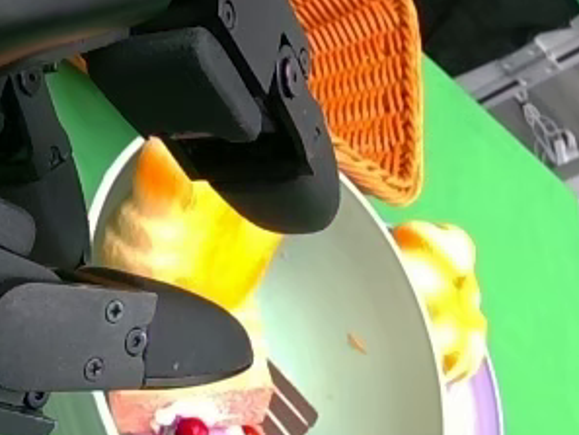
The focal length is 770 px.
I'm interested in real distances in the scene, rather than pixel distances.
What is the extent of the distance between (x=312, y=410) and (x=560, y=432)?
0.338 m

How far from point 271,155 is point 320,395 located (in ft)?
0.913

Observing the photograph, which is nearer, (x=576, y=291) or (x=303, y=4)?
(x=303, y=4)

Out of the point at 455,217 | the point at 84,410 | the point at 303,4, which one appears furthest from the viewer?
the point at 455,217

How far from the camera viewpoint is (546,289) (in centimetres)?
73.1

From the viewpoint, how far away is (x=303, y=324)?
41.2 cm

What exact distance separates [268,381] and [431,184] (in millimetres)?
348

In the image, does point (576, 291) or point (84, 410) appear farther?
point (576, 291)

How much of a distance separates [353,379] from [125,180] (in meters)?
0.176

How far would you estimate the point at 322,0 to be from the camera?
1.770 ft

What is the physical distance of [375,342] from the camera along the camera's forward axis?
15.83 inches

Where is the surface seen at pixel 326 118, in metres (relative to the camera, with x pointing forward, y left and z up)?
(0.518, -0.023, 0.066)

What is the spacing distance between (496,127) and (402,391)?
0.463m

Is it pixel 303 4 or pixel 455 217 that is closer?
pixel 303 4

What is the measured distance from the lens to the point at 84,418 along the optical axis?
0.244m

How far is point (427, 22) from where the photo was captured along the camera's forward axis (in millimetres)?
1166

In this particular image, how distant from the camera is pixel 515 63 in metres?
1.222

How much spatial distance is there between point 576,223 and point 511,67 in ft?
1.493

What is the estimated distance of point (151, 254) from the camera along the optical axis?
281 mm

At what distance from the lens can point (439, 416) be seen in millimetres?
372

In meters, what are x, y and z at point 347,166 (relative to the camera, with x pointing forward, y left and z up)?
(0.409, -0.030, 0.027)

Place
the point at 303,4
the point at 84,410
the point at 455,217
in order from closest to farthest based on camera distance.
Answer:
the point at 84,410 < the point at 303,4 < the point at 455,217

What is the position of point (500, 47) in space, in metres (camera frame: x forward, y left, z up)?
(1.192, -0.313, 0.255)
